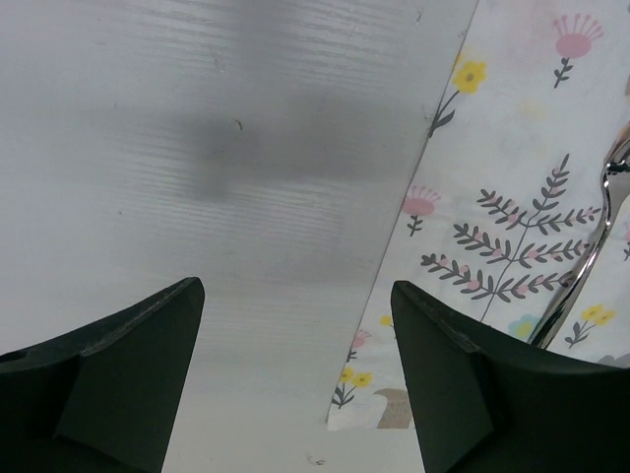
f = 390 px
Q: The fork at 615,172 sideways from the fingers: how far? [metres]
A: Right by 0.171 m.
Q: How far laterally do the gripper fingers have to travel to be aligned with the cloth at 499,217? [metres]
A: Right by 0.110 m.
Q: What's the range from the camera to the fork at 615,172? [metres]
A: 0.206 m.
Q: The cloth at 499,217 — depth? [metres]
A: 0.212 m.
